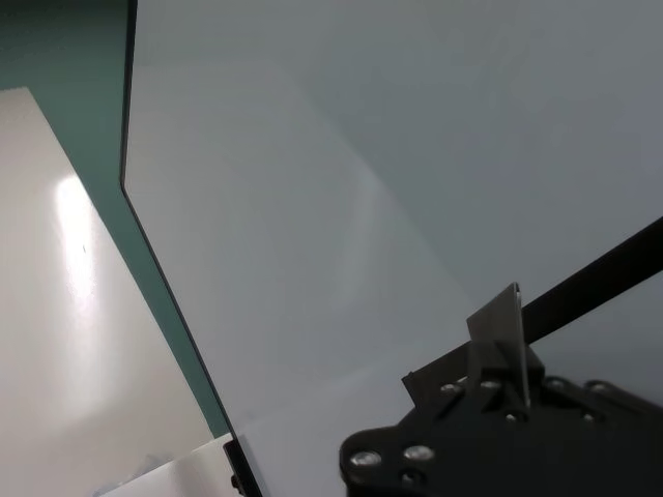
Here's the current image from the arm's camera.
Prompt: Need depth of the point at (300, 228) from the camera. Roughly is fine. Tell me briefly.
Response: Maybe 48 centimeters.

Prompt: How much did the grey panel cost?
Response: The photo can't show what the grey panel cost.

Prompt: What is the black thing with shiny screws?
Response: It's part of the robot's or hand-held gripper.

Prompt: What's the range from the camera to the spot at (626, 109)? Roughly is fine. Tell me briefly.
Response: Maybe 23 centimeters.

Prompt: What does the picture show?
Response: A close-up wrist-camera view shows a black gripper with metal screws in front of a large pale grey panel, with a glossy white surface and a green area at the left.

